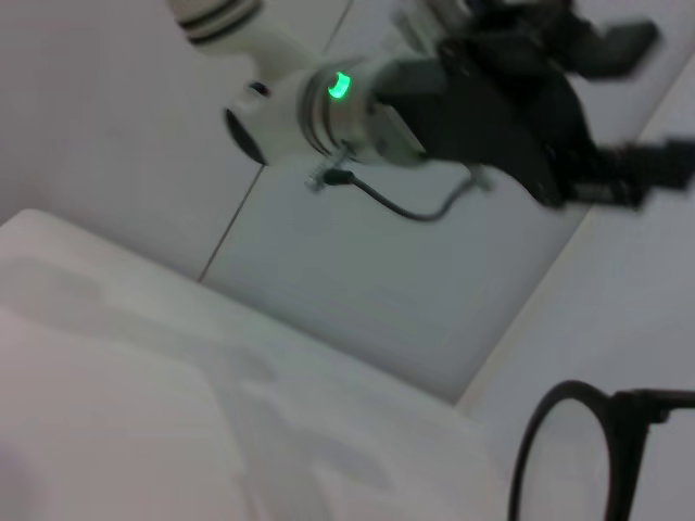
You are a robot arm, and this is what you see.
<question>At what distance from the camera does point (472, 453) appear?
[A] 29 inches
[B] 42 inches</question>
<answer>A</answer>
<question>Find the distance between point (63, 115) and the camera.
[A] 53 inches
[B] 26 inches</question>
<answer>B</answer>
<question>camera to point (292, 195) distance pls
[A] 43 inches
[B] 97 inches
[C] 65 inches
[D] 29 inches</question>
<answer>D</answer>
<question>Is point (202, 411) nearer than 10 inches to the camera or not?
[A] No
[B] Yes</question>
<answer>A</answer>
